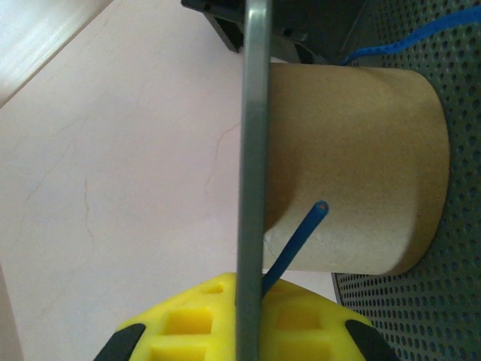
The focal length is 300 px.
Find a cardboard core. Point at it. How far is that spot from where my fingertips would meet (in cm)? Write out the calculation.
Where the fingertips would meet: at (245, 290), depth ≈ 9.4 cm
Cardboard core: at (346, 158), depth ≈ 9.1 cm
Forward = object depth − fingertip depth = 9.1 − 9.4 = -0.3 cm
Right of the fingertips ≈ 3.1 cm
Down from the fingertips ≈ -4.2 cm
Total distance = √(forward² + right² + down²) = √((-0.3)² + 3.1² + (-4.2)²) = 5.2 cm
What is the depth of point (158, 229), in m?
0.361
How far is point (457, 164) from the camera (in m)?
0.086
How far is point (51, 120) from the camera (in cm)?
45.6
